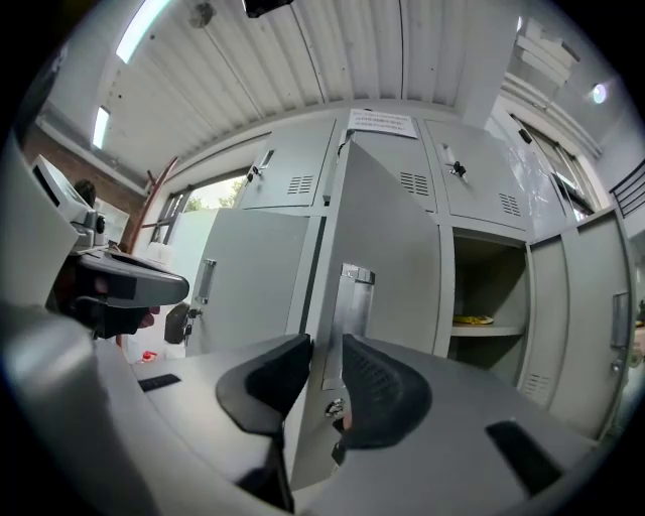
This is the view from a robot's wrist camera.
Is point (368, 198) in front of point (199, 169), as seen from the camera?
yes
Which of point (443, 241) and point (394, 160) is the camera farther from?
point (394, 160)
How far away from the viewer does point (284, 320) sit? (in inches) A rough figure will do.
12 inches
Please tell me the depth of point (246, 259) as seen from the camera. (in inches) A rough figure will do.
13 inches
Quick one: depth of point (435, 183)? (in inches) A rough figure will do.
12 inches
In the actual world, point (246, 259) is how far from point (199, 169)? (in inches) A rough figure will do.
110 inches
